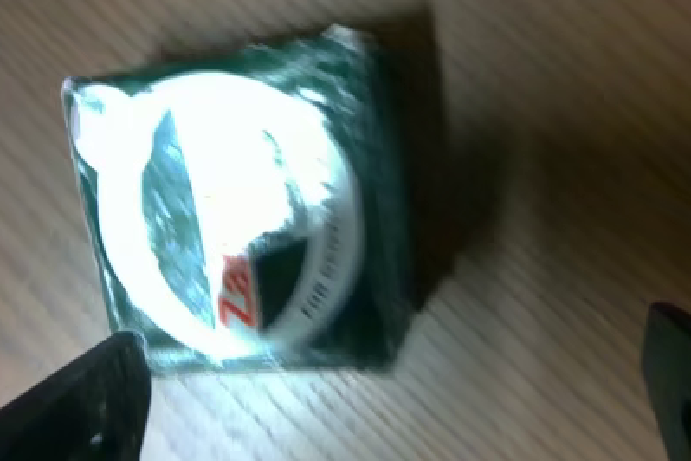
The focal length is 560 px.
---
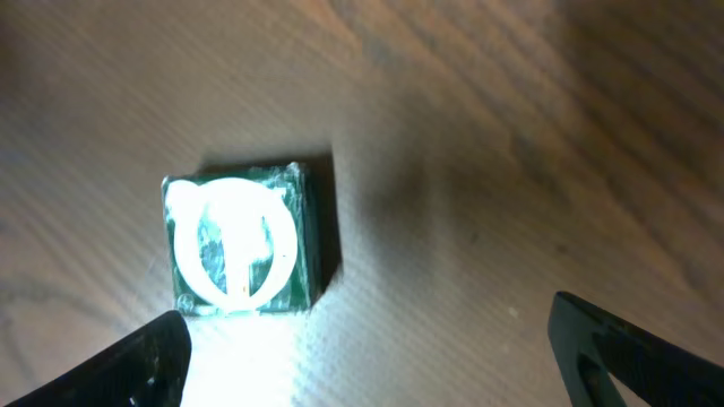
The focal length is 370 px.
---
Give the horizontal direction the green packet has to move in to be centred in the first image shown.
Right.
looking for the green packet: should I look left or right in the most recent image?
Left.
